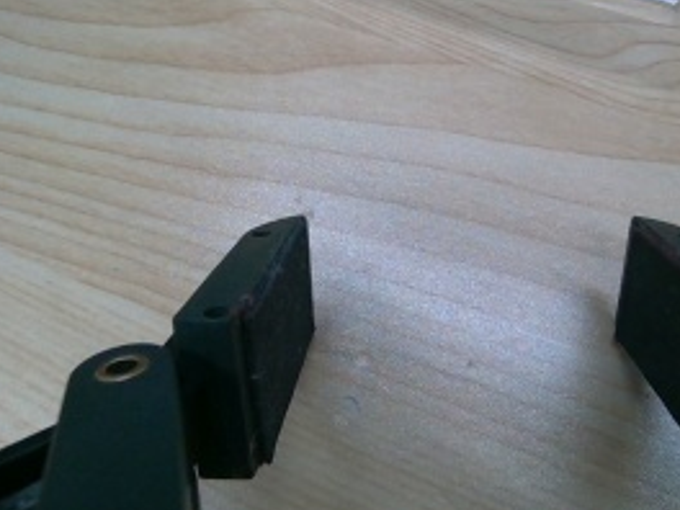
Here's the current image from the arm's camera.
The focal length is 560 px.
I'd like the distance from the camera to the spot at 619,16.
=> ~0.147 meters
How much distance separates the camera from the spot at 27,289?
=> ~0.131 meters
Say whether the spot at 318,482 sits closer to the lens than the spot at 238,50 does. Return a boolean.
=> True
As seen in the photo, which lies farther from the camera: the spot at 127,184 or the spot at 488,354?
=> The spot at 127,184
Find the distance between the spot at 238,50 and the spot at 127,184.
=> ~0.048 meters
